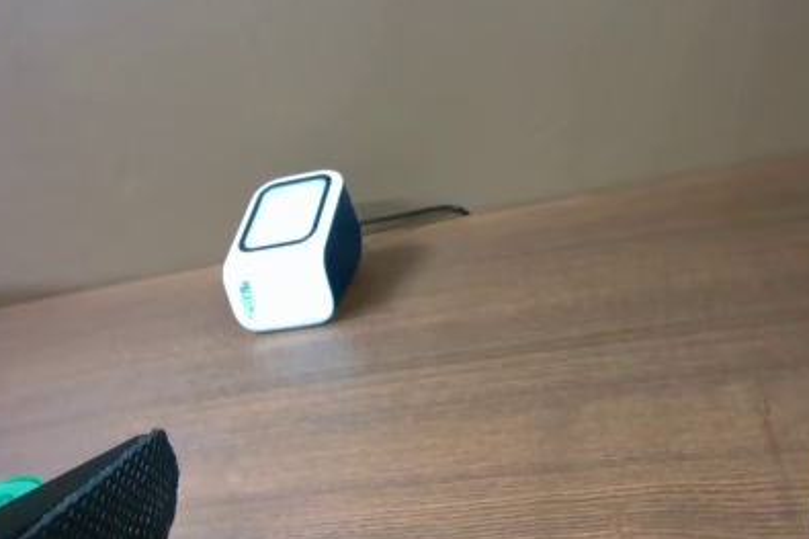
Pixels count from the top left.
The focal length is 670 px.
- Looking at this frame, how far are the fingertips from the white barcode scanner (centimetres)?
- 44.4 centimeters
